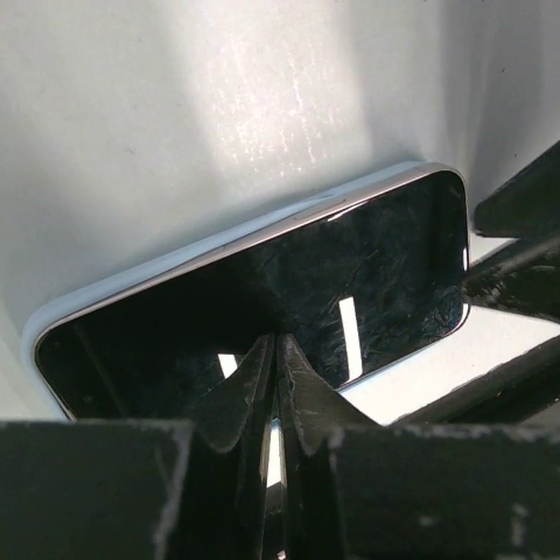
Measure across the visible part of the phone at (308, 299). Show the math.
Physical size: about 14.4 cm
Opposite edges: (57, 400), (467, 236)
Size in the image = sqrt((467 - 57)^2 + (400 - 236)^2) = 442 px
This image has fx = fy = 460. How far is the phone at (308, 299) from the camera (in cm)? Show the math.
Depth = focal length * physical size / size in the image = 460 * 14.4 / 442 = 15.0 cm
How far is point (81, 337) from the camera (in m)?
0.129
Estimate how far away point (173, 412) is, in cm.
14.8
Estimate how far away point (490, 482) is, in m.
0.032
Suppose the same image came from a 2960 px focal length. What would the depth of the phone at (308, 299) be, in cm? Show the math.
Depth = focal length * physical size / size in the image = 2960 * 14.4 / 442 = 96.4 cm
